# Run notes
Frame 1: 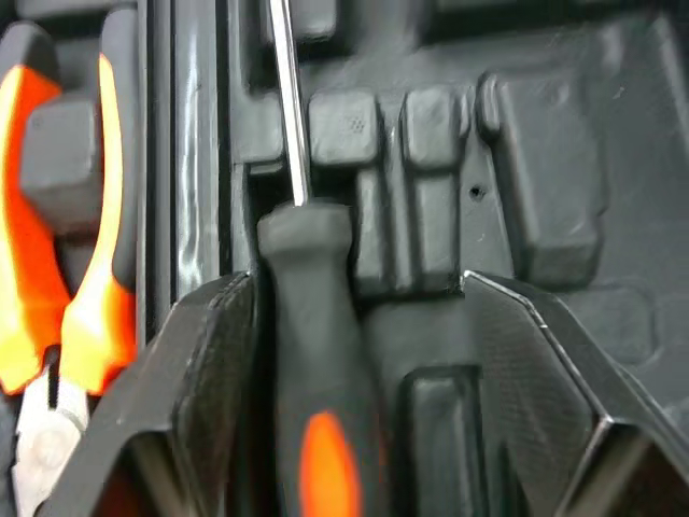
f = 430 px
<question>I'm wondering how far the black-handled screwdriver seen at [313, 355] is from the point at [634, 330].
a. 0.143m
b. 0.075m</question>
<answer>b</answer>
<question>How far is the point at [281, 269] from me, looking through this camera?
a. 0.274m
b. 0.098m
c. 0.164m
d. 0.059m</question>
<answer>b</answer>
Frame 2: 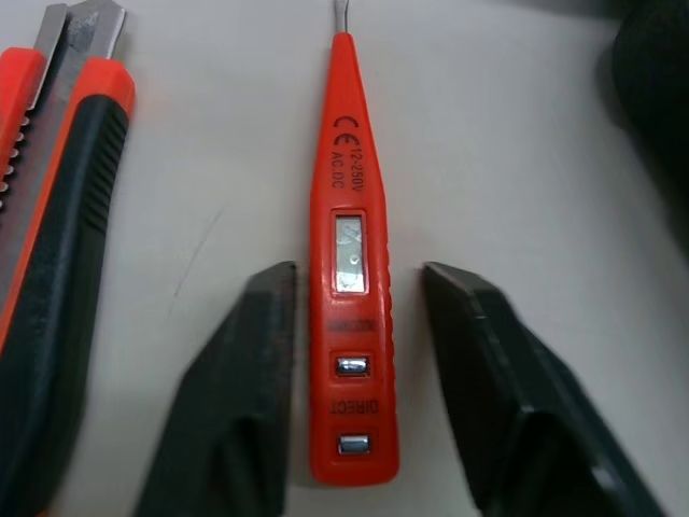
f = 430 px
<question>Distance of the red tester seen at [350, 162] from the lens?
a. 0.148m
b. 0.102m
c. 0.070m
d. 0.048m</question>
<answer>b</answer>
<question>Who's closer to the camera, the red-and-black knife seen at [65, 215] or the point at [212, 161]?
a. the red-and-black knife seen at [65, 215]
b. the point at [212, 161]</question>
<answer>a</answer>
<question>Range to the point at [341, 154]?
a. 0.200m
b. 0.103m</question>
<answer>b</answer>
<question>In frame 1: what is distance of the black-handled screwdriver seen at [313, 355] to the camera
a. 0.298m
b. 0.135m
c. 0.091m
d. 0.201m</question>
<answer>c</answer>
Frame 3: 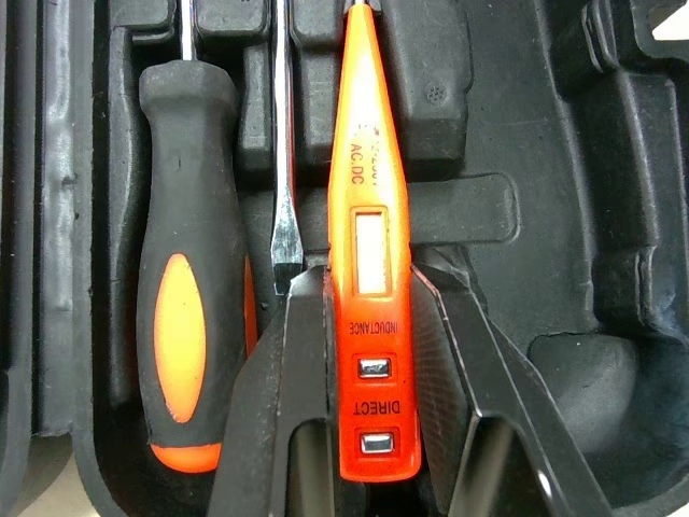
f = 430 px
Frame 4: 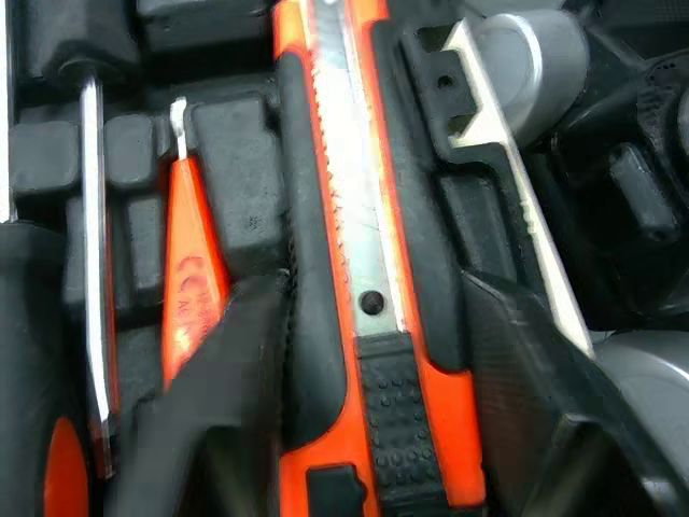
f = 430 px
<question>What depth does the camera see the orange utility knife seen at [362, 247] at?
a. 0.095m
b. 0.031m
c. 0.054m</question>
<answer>a</answer>
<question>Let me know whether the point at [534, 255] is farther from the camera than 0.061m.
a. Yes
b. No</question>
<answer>a</answer>
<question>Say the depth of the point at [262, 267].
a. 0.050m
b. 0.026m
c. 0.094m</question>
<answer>c</answer>
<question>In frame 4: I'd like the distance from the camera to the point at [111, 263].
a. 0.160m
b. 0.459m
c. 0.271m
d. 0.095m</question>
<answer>d</answer>
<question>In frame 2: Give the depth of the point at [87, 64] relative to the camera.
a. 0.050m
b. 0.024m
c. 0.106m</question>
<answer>c</answer>
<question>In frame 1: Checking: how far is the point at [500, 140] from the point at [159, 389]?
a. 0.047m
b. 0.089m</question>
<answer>b</answer>
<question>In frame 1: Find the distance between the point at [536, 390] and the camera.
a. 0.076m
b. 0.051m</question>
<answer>a</answer>
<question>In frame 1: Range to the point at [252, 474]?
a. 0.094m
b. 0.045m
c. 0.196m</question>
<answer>a</answer>
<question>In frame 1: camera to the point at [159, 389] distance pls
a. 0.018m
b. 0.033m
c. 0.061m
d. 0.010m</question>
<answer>c</answer>
